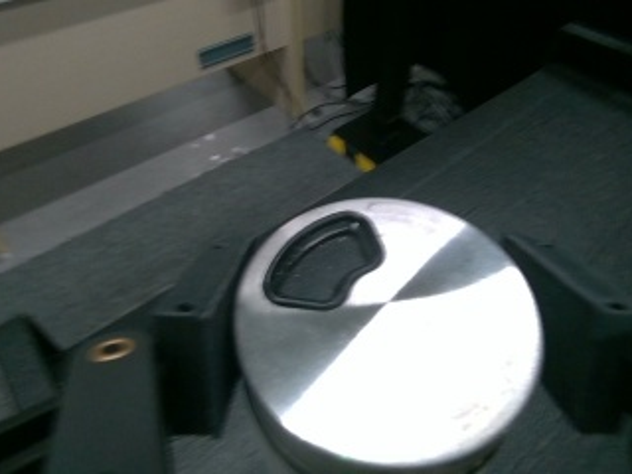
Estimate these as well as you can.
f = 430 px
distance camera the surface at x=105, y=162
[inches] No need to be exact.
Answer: about 68 in
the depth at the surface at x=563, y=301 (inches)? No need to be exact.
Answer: about 3 in
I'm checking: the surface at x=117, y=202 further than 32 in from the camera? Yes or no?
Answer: yes
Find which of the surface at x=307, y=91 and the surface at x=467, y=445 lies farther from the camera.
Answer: the surface at x=307, y=91
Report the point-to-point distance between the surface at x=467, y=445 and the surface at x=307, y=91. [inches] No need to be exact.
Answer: about 80 in
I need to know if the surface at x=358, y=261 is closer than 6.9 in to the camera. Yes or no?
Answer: yes
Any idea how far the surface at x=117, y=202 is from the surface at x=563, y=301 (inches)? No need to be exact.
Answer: about 68 in
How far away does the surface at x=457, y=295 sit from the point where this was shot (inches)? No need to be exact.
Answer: about 3 in
